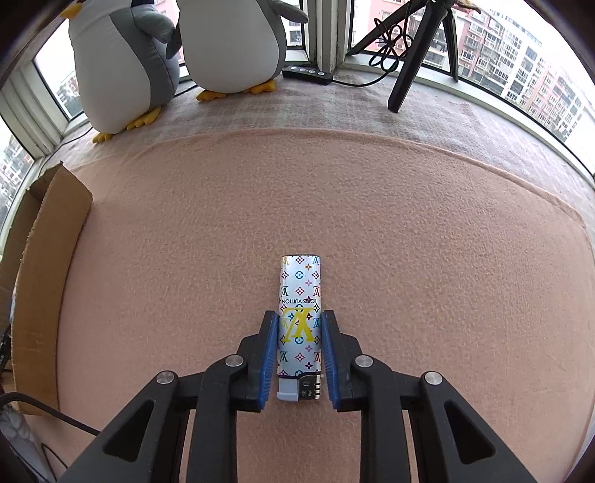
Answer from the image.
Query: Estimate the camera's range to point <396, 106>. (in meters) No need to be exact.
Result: 0.20 m
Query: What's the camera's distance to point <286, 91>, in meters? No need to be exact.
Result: 0.22 m
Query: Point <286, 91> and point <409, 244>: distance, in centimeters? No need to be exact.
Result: 22 cm
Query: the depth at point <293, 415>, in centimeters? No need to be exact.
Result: 11 cm
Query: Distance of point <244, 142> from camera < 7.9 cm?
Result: nope
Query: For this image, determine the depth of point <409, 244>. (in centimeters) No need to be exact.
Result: 14 cm
